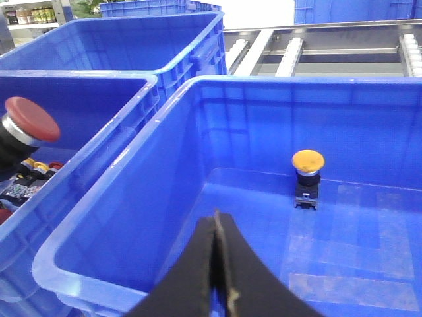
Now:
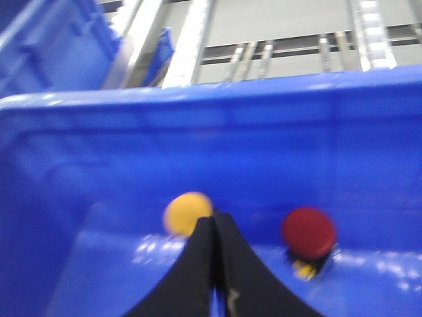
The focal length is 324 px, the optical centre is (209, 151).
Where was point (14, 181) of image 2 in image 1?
[190, 127]
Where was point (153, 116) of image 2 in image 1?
[299, 93]
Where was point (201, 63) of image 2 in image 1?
hidden
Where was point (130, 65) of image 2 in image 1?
hidden
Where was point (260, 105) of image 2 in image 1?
[373, 90]
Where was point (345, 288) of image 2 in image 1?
[411, 234]
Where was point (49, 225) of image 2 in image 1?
[195, 167]
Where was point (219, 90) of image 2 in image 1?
[348, 79]
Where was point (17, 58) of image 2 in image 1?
[187, 64]
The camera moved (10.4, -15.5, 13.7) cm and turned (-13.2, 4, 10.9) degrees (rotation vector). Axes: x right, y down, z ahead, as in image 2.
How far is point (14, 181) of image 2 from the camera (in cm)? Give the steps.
Same point in image 1: (190, 127)
Lens distortion: small
Corrected for the turn = (190, 127) rotated by (13.2, -4, -10.9) degrees = (154, 56)
Parallax in x = 154 - 14 = 140 px
Pixels from centre = 154 - 209 = -55 px
Depth = (focal length · move right - pixels from centre · move ahead) / parallax = (324 · 10.4 - (-55) · 13.7) / 140 = (3369.6 - (-753.5)) / 140 = 4123.1 / 140 = 29.5 cm
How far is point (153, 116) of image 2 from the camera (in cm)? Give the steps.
Same point in image 1: (299, 93)
Lens distortion: small
Corrected for the turn = (299, 93) rotated by (13.2, -4, -10.9) degrees = (260, -2)
Parallax in y = -2 - 116 = -118 px
Pixels from centre = -2 - 151 = -153 px
Depth = (focal length · move down - pixels from centre · move ahead) / parallax = (324 · (-15.5) - (-153) · 13.7) / (-118) = (-5022 - (-2096.1)) / (-118) = -2925.9 / (-118) = 24.8 cm
